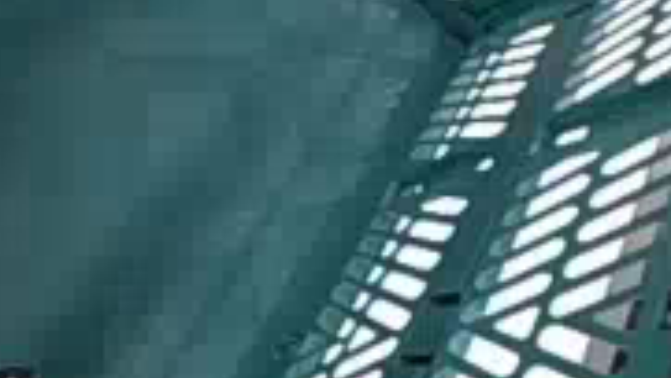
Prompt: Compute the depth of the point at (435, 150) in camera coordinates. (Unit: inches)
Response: 15.4 inches

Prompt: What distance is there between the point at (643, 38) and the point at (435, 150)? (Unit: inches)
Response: 4.8 inches

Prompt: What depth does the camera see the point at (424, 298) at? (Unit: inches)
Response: 11.5 inches

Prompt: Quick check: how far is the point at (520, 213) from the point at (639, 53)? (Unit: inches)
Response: 2.9 inches

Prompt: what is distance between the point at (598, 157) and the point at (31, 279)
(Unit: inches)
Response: 8.4 inches

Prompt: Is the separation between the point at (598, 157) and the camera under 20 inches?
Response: yes

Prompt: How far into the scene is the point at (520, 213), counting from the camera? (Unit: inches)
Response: 11.3 inches

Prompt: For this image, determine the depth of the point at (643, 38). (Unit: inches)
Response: 11.7 inches

